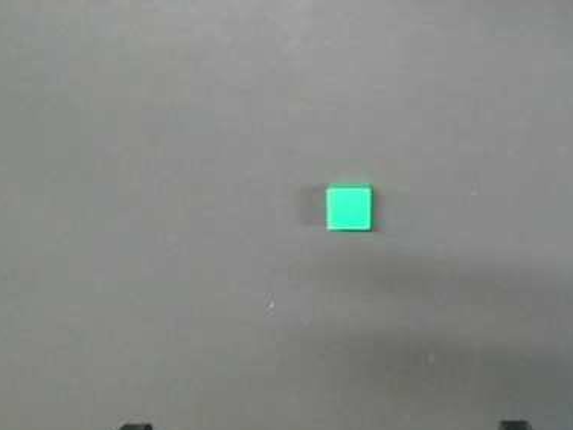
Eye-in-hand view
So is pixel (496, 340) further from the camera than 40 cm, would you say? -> yes
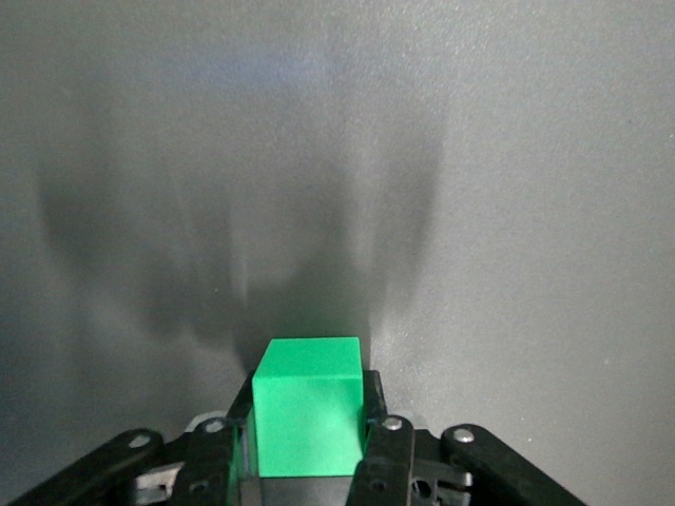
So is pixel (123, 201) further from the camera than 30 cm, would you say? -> no
